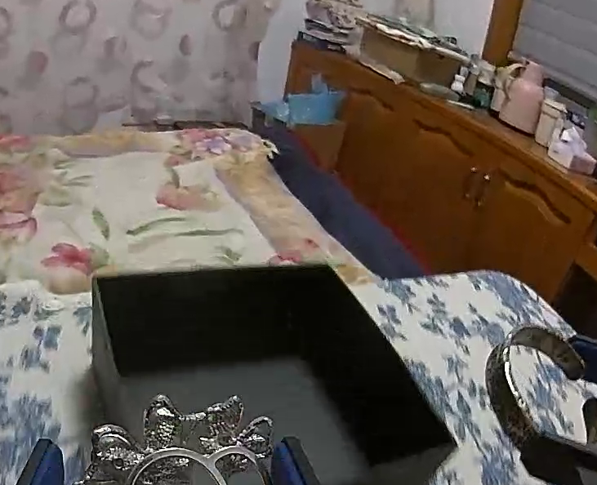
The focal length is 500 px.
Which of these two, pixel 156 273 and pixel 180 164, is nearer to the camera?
pixel 156 273

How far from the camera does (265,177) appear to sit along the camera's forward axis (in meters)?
1.249

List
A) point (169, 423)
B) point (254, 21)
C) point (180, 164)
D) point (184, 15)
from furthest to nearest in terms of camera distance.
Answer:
point (254, 21), point (184, 15), point (180, 164), point (169, 423)

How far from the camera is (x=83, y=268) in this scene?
0.761 metres

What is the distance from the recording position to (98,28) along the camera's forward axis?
1.740 meters

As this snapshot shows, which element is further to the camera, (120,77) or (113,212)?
(120,77)

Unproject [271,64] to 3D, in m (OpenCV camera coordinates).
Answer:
(-0.089, -0.820, 2.230)

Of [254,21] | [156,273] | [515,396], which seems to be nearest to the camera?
[515,396]

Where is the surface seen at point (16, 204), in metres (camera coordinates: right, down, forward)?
(-0.553, -0.092, 0.892)

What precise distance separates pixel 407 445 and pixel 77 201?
36.26 inches

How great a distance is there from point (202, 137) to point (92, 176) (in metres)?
0.401

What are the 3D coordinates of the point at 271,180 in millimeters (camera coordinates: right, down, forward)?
(-64, -153, 1253)

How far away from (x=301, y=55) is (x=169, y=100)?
2.089ft

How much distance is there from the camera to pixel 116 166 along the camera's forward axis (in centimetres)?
113.7

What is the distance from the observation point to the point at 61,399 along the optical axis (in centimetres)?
21.8

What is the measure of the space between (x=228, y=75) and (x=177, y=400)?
204.9 centimetres

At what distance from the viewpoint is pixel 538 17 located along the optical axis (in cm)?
169.3

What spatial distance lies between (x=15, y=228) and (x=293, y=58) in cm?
172.1

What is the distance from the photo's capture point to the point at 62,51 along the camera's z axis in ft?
5.597

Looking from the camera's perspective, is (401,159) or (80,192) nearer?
(80,192)

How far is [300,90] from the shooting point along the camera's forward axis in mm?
2226

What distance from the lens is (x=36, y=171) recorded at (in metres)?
1.030

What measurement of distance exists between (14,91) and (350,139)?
1327mm
